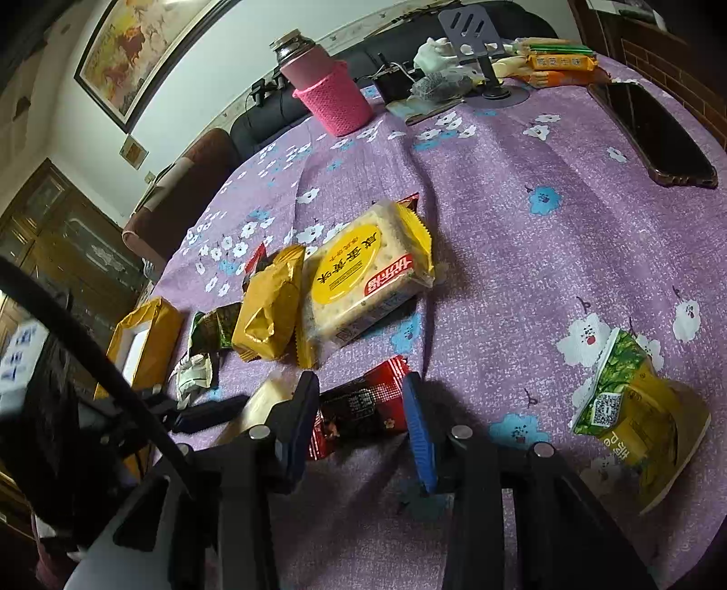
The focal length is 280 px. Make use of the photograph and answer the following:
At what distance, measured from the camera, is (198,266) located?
0.341 metres

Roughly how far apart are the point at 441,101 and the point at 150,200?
4.630 feet

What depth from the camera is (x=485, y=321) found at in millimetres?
124

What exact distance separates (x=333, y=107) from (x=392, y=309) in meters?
0.321

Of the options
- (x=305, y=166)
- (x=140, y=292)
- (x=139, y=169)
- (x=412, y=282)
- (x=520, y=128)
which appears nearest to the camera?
(x=412, y=282)

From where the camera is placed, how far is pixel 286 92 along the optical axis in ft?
3.545

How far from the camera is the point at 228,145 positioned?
1464 millimetres

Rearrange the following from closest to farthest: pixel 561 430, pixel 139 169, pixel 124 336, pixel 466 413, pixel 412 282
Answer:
pixel 561 430 → pixel 466 413 → pixel 412 282 → pixel 124 336 → pixel 139 169

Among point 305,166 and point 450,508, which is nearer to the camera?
point 450,508

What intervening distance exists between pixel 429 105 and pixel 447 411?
334 mm

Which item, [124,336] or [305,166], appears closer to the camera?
[305,166]

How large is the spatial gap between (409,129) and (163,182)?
145.0 cm

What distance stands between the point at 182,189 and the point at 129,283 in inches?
79.10

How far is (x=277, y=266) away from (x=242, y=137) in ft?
5.189

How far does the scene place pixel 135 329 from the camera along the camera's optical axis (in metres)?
0.376

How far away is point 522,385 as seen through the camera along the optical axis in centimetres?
10.0

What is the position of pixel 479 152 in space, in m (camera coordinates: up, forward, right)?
(0.121, 0.181, 0.093)

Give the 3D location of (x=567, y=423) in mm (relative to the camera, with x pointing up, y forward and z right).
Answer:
(-46, 82, 82)

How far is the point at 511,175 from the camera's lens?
5.94 inches

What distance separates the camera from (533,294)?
116 millimetres

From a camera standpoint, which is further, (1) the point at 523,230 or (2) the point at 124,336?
(2) the point at 124,336

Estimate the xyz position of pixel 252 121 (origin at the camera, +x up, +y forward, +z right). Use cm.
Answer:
(102.4, 121.0, -59.2)

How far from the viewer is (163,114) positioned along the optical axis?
1.268 metres
